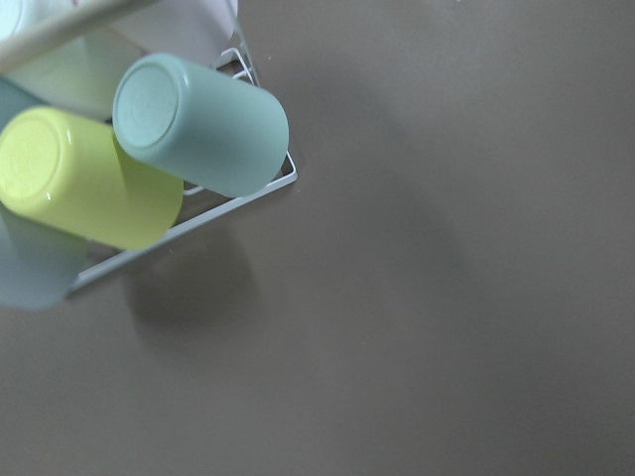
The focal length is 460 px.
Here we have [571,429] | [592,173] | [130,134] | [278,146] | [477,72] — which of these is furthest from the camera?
[477,72]

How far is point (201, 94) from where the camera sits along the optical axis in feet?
0.771

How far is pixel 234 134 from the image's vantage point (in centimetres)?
25.4

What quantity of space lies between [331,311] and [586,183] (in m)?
0.233

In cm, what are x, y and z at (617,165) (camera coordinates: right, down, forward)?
(24.6, -6.2, 37.8)

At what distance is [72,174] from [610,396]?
38.6cm

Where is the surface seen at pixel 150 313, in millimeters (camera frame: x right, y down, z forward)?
(-136, 59, 374)

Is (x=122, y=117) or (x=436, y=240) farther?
(x=436, y=240)

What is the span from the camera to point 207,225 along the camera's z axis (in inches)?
15.25

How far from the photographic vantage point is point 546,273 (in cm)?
36.2

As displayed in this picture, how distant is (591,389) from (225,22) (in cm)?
36.9

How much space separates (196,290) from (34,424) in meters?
0.163

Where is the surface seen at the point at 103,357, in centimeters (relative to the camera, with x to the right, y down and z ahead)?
(-17.1, 9.3, 36.9)

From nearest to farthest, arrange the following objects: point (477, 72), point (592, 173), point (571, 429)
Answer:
point (571, 429)
point (592, 173)
point (477, 72)

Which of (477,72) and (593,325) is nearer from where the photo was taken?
(593,325)

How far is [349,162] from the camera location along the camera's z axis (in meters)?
0.392

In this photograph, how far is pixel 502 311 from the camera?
358 mm

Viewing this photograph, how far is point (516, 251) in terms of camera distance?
0.367 m

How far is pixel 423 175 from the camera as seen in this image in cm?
38.6

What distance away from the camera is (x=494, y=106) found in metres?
0.395

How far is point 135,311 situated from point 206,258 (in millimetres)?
72

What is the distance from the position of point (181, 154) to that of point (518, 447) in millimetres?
308

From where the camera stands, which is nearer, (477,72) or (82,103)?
(82,103)
